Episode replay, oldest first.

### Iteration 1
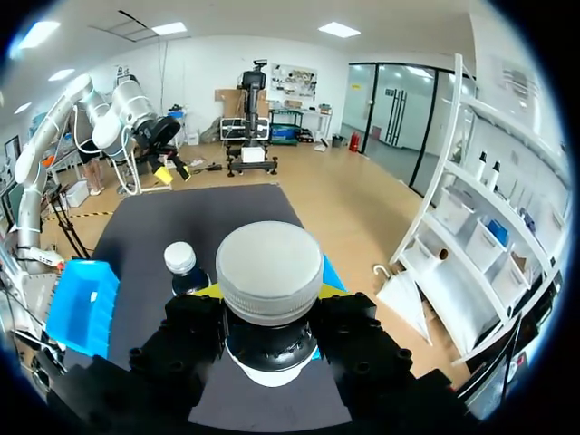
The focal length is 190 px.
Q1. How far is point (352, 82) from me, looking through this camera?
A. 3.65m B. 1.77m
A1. A. 3.65m


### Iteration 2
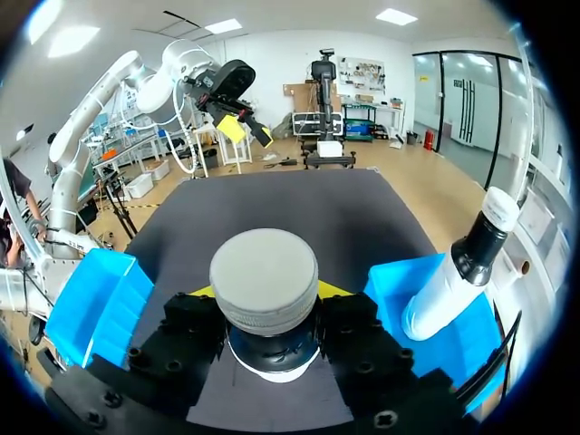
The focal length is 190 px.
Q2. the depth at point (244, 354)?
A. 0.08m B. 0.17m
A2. A. 0.08m

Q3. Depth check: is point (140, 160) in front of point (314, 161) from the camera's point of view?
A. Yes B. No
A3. B. No

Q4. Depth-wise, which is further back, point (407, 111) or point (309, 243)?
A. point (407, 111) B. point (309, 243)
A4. A. point (407, 111)

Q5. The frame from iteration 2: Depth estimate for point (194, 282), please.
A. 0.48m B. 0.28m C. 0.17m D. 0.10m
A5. B. 0.28m

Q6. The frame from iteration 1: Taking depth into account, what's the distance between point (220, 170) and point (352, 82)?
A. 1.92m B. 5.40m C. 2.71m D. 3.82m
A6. D. 3.82m

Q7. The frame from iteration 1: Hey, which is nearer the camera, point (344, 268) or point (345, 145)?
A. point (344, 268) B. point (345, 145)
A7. A. point (344, 268)

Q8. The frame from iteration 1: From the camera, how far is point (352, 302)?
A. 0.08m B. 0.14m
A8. A. 0.08m

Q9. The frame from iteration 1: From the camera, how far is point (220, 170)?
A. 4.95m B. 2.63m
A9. B. 2.63m

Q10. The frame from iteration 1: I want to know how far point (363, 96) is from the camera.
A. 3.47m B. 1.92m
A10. A. 3.47m

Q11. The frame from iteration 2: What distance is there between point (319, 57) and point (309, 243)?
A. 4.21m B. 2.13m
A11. A. 4.21m

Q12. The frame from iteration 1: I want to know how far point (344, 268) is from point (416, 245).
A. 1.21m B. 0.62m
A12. B. 0.62m

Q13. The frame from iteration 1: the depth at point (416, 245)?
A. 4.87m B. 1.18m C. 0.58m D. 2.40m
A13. B. 1.18m

